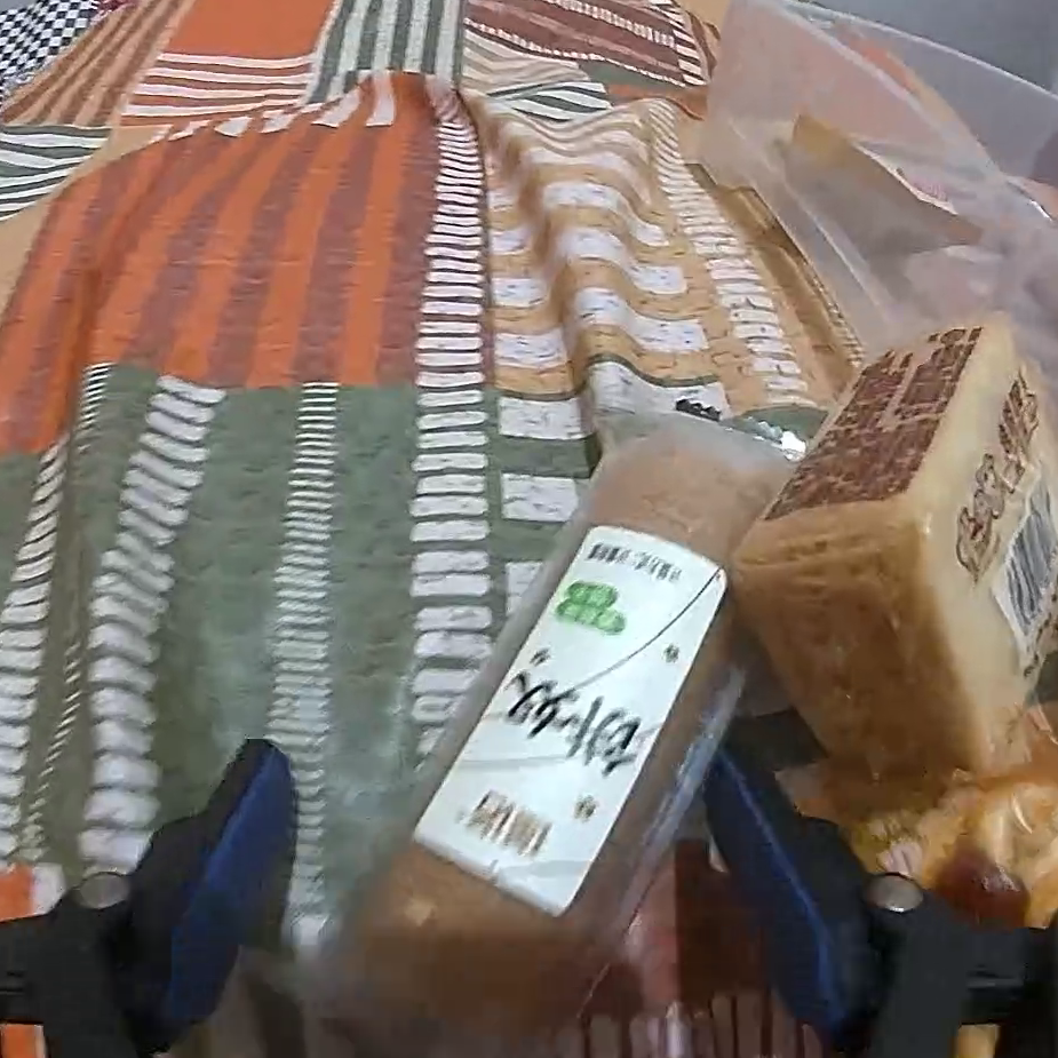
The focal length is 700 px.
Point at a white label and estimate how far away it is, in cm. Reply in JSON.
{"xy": [530, 801], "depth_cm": 9.3}
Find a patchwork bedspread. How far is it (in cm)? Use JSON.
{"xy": [167, 383], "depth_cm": 16.1}
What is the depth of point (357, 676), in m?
0.137
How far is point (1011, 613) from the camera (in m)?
0.092
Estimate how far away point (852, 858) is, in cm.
7.9
